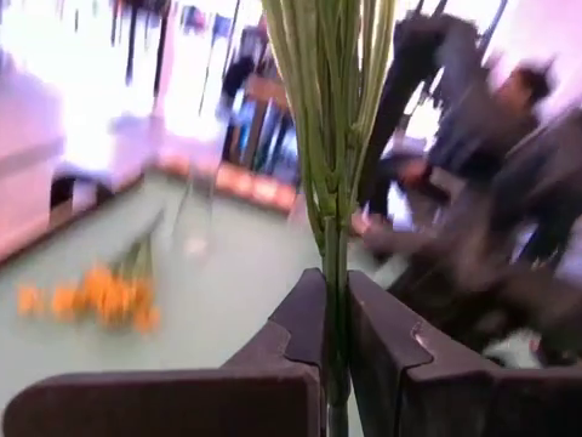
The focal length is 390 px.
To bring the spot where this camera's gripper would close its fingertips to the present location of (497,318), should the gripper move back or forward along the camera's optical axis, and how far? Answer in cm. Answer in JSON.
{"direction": "forward", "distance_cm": 13.8}

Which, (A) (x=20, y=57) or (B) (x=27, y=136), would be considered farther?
(A) (x=20, y=57)

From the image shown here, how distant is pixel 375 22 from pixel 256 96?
6.482 ft

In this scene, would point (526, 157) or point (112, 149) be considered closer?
point (526, 157)

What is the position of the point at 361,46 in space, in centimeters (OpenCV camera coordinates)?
(1.6, -4.0, 9.1)

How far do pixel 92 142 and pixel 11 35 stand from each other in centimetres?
212.5

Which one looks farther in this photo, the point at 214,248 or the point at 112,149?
the point at 112,149

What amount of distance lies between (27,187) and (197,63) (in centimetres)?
206.1

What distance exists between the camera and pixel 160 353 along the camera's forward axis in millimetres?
421

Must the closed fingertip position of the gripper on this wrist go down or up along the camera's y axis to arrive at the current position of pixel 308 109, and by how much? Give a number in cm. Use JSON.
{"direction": "up", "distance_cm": 4.6}

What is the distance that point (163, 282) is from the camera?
1.706ft

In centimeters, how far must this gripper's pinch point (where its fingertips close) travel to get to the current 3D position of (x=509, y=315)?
19.4

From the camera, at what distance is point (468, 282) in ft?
0.758

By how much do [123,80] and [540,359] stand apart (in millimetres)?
4237

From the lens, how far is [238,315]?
1.660 ft

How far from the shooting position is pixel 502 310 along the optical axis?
0.246 metres

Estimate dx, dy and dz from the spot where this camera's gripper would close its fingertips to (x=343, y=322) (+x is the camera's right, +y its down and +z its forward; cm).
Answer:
(0.0, 0.4, -1.9)

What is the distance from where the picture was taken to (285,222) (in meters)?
0.754

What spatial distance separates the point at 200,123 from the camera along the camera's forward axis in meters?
3.668

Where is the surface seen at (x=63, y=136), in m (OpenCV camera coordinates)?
(-1.597, -0.575, 2.779)

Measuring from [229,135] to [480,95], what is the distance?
7.469 feet

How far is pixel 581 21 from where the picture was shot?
129.50 inches

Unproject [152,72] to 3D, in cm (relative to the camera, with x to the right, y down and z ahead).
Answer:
(-134.0, -141.1, 381.7)

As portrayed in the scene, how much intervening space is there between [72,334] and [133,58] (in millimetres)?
3975

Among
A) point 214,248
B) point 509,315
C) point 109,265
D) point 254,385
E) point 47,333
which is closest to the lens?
point 254,385

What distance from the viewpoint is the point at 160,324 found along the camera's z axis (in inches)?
17.97

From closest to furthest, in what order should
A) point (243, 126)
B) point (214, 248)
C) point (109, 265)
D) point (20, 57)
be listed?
point (109, 265) → point (214, 248) → point (243, 126) → point (20, 57)
